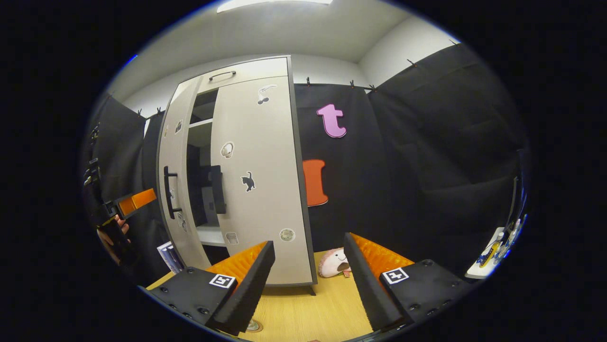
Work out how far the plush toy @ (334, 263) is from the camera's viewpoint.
58.4 cm

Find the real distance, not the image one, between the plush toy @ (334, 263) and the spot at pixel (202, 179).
84.7 cm

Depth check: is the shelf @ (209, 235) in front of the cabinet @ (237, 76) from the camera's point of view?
No

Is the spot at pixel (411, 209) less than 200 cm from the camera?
Yes

